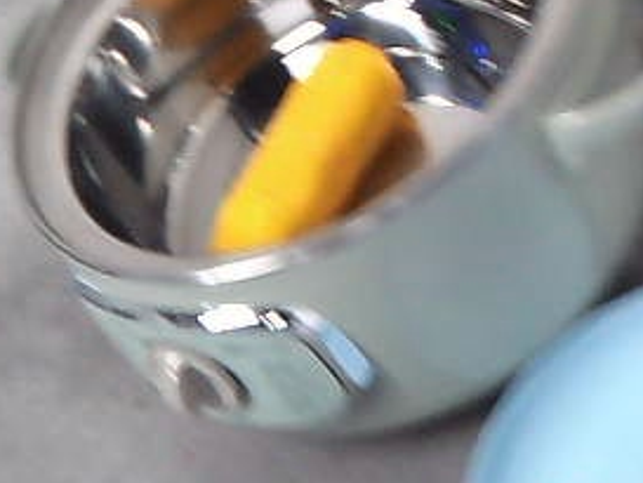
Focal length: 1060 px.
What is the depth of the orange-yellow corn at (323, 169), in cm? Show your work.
Real size ≈ 4.6 cm
Endpoints: (267, 129), (357, 194)
Size in the image = √((357 - 267)² + (194 - 129)²) = 111 px
Distance from the camera = focal length · real size / size in the image = 1060 · 4.6 / 111 = 43.9 cm
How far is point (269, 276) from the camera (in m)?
0.34
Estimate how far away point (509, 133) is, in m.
0.33
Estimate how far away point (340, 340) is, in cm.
36.1
